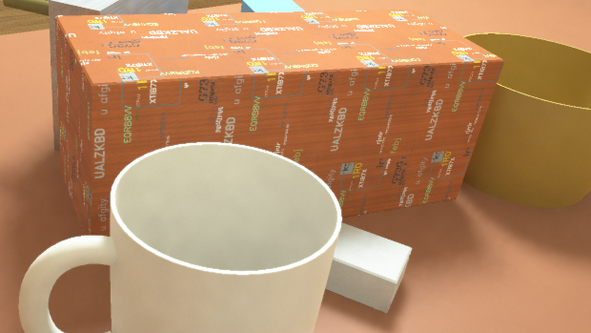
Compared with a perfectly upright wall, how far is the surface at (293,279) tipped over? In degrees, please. Approx. 0 degrees
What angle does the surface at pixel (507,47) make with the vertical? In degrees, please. Approx. 1 degree
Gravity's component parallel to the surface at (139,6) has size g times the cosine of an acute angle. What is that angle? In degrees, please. Approx. 0 degrees
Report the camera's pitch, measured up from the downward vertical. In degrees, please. Approx. 60 degrees
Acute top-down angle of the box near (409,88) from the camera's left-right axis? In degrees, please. Approx. 27 degrees
